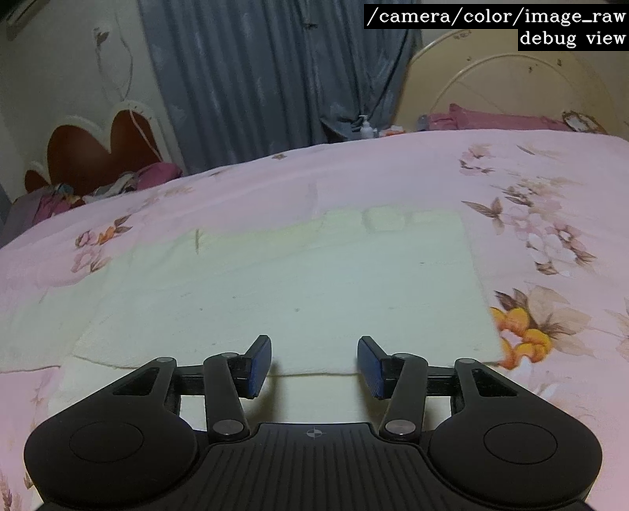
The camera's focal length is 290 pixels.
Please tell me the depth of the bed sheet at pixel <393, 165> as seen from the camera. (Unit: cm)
Around 36.7 cm.
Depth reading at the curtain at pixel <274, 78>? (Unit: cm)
Around 119.4 cm.
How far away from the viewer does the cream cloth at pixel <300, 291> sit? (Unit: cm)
Around 23.2 cm.
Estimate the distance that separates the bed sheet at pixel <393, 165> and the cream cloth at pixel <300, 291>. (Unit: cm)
Around 24.1 cm.
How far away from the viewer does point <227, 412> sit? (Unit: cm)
Around 6.3 cm.
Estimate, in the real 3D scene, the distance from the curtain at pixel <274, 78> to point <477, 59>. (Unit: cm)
Around 108.5 cm.
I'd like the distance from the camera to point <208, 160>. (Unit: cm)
Around 145.4 cm.
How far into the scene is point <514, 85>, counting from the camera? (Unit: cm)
Around 109.8 cm.
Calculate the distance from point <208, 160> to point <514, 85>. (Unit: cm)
Around 181.7 cm.
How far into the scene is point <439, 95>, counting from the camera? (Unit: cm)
Around 122.3 cm.
